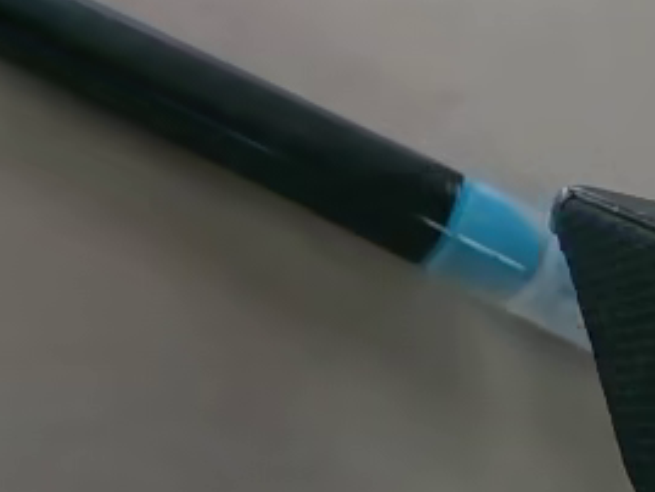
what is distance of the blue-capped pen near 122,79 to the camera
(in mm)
Approximately 109 mm
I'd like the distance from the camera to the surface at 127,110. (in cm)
Approximately 11.0 cm
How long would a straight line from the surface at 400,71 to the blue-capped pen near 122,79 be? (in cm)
Approximately 3.6 cm
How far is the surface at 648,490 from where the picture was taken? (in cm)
Approximately 8.8 cm
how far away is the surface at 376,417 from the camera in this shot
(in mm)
Approximately 108 mm
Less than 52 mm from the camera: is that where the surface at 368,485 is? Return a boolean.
False
